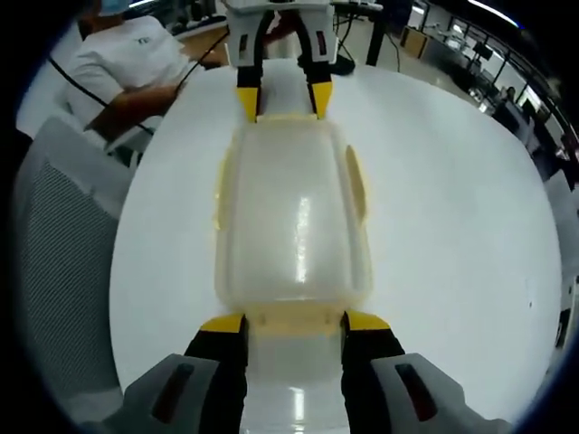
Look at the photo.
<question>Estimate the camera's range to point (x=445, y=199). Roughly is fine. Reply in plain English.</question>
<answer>Around 159mm.</answer>
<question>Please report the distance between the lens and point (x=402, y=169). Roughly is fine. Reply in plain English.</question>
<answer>Approximately 171mm.</answer>
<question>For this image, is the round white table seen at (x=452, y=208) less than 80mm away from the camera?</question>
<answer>nope</answer>
